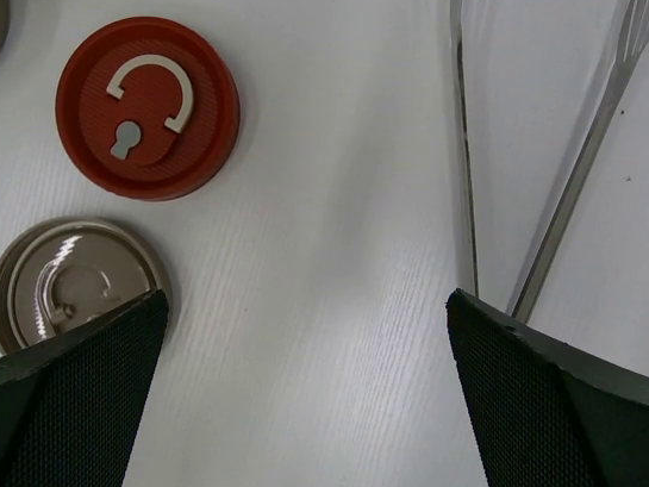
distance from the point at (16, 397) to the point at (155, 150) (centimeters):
24.2
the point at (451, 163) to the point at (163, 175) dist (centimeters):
18.6
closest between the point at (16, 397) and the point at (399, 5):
point at (16, 397)
